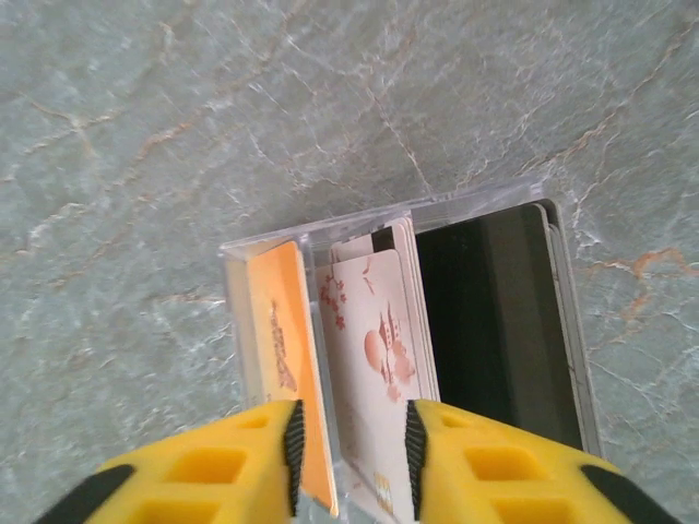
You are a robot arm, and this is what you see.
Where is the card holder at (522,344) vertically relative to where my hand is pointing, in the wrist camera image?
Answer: 1.1 cm up
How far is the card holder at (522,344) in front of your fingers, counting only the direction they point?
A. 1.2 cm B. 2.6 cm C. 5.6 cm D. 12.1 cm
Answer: A
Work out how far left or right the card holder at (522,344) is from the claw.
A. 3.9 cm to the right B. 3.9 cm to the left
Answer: A
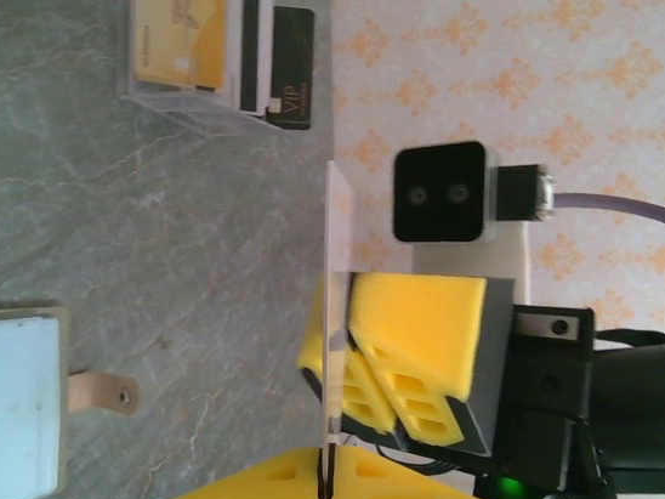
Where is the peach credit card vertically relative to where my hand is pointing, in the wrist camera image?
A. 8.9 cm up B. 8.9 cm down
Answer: A
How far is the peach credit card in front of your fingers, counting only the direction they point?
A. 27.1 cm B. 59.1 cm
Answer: A
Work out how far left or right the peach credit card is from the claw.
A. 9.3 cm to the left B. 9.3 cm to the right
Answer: A
